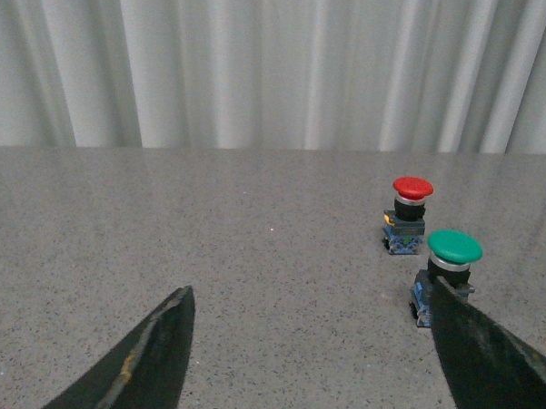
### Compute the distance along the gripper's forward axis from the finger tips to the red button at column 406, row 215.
23.3 centimeters

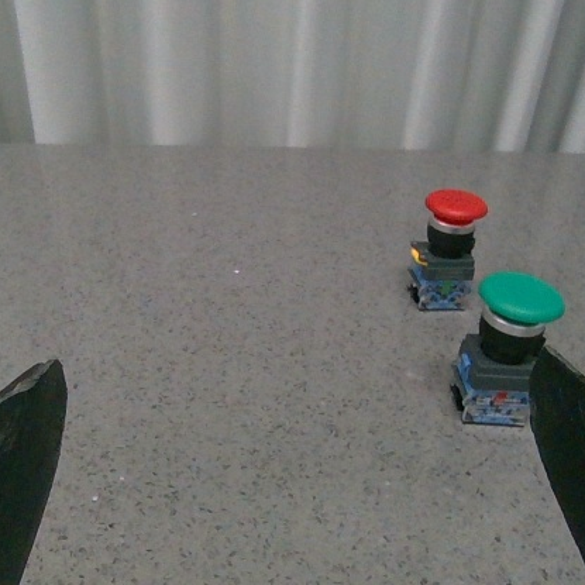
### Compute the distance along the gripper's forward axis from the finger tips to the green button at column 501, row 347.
13.1 centimeters

